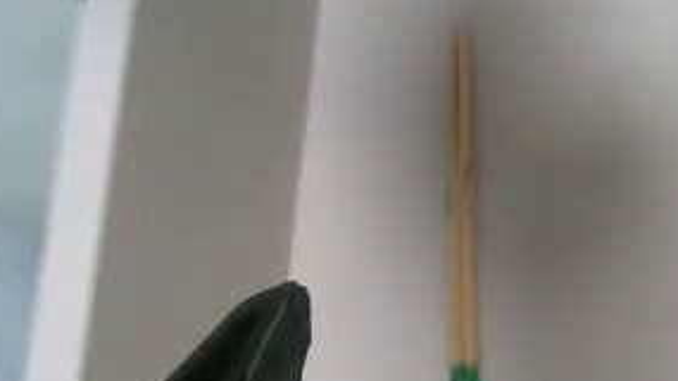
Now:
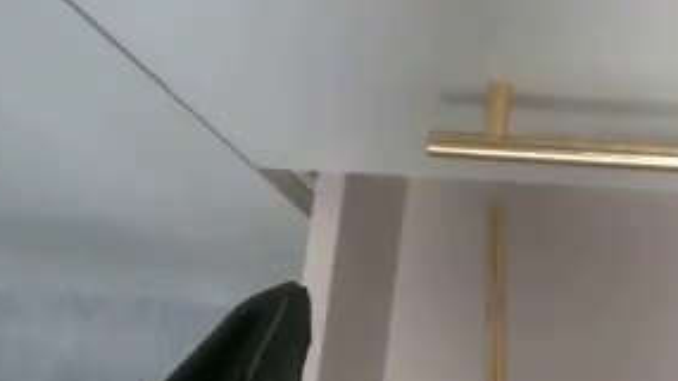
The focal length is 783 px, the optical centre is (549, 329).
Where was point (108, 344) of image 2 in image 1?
out of view
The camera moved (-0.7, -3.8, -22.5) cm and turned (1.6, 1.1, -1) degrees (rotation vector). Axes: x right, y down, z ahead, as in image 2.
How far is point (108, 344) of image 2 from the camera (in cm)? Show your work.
Match in image 1: out of view, so can't triangulate
Depth by eye ≈ 101.2 cm
